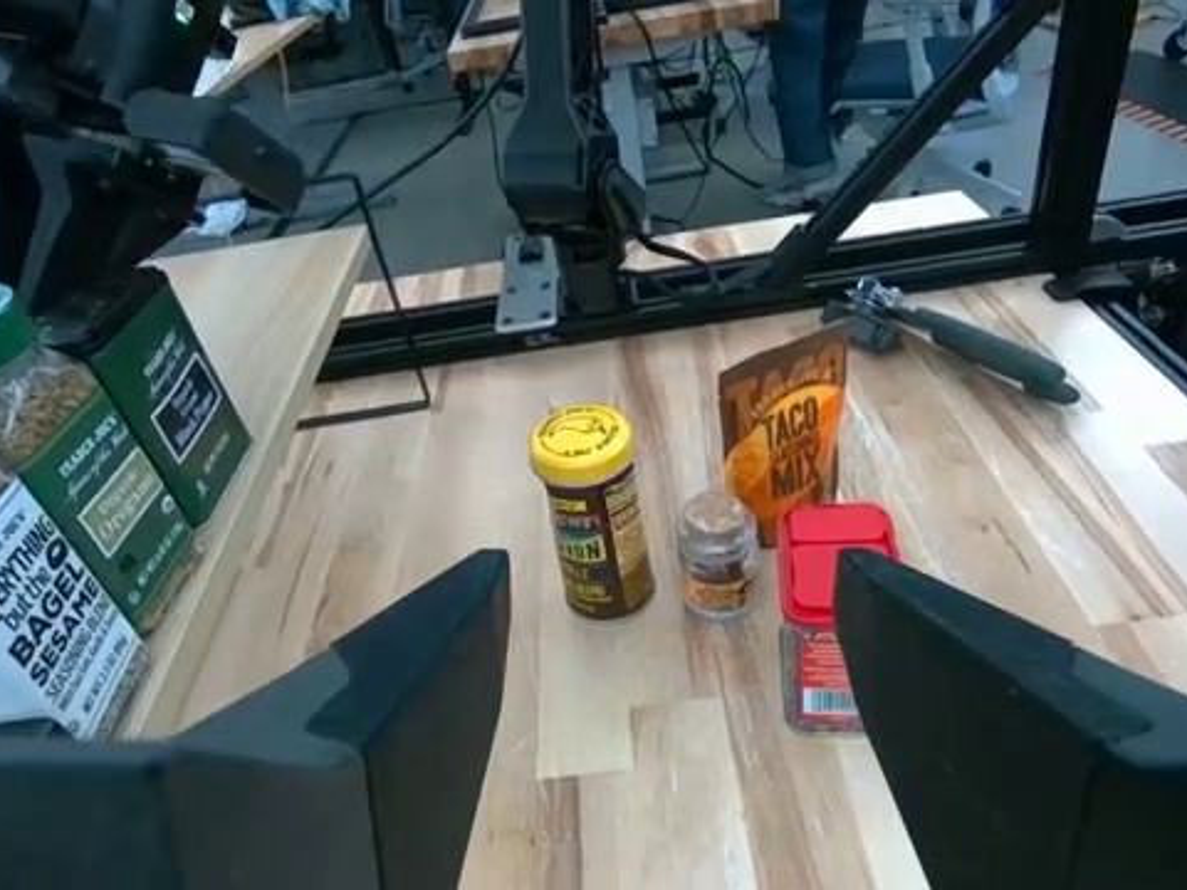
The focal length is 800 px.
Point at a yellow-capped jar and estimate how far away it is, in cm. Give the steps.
Pixel: (582, 443)
Edge pixels: (552, 518), (638, 505)
Apparent size = √((638 − 552)² + (518 − 505)²) = 87 px
Actual size ≈ 4.1 cm
Depth = focal length × actual size ÷ apparent size = 800 × 4.1 ÷ 87 = 37.7 cm
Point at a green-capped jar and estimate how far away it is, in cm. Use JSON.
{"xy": [21, 399], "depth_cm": 21.5}
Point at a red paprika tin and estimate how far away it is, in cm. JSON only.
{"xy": [834, 527], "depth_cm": 33.9}
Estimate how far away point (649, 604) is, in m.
0.429
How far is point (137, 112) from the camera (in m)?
0.257
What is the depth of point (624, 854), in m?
0.326
